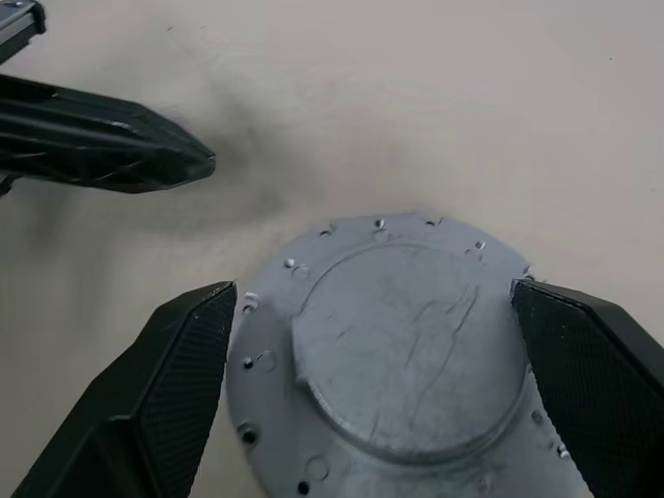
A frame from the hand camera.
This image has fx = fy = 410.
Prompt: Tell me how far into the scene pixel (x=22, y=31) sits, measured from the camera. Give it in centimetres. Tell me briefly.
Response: Pixel (x=22, y=31) appears at a camera distance of 15 centimetres.

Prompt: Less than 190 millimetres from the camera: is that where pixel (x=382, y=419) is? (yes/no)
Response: yes

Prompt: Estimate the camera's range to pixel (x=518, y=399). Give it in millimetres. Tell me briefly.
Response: The camera sees pixel (x=518, y=399) at a depth of 90 millimetres.

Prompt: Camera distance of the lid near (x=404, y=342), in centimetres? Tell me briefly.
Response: The lid near (x=404, y=342) lies at roughly 10 centimetres from the camera.

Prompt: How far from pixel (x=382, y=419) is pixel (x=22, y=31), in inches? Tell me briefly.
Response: A string stretched from pixel (x=22, y=31) to pixel (x=382, y=419) would measure 7 inches.

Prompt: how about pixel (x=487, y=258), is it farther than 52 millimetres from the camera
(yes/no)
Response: yes

